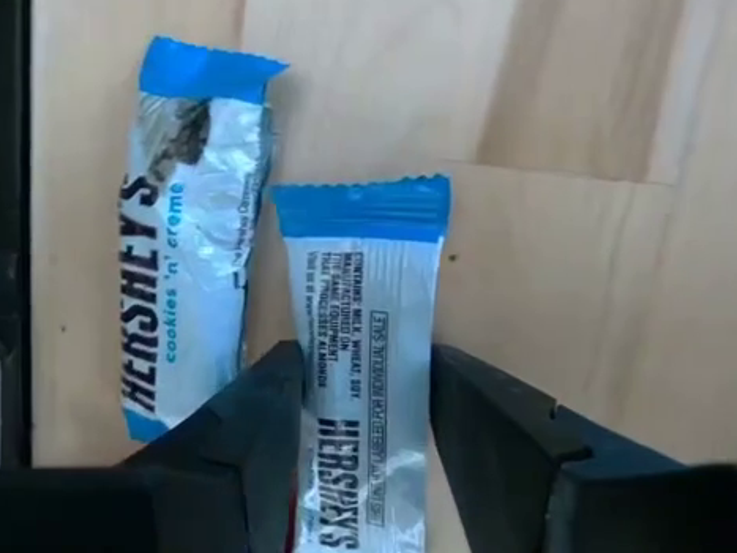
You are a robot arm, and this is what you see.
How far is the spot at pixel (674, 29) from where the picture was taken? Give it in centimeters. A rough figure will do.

9 cm

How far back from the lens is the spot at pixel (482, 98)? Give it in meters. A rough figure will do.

0.10 m

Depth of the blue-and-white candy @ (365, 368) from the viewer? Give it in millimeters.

97 mm

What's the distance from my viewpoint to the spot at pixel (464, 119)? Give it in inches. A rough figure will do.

4 in

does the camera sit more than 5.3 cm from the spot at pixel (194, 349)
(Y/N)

Y

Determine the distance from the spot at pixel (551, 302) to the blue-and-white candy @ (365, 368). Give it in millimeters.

39 mm

